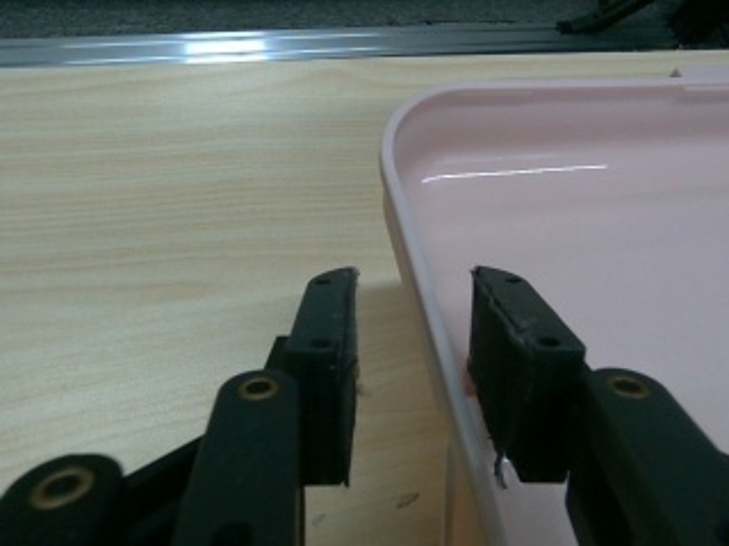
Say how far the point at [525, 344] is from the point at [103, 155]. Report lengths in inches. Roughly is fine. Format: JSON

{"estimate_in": 8}

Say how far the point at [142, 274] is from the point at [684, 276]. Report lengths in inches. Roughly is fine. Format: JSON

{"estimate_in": 8}

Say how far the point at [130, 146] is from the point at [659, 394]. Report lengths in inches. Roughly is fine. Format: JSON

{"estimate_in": 8}

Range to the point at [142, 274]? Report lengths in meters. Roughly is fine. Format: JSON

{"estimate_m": 0.19}

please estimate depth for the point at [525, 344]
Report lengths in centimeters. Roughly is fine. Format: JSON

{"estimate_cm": 7}

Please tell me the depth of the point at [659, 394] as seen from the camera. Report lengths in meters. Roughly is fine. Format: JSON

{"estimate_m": 0.06}

